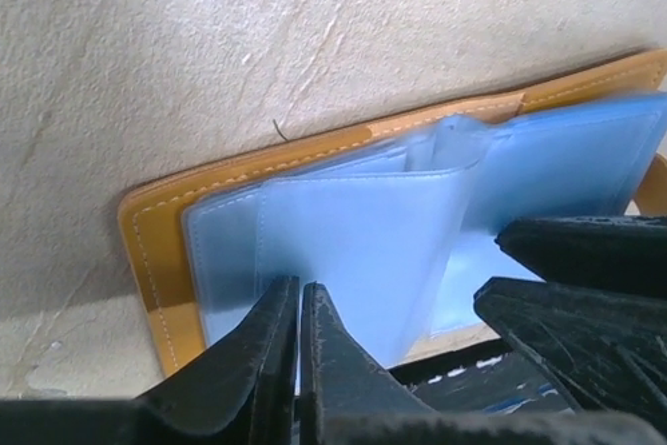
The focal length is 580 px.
(1) Say whether the arm needs to shift left or right to align with the card holder at x=385, y=233.
Solution: right
(2) How far ahead of your fingertips is the card holder at x=385, y=233, counting only the way the gripper faces?
Solution: 0.010 metres
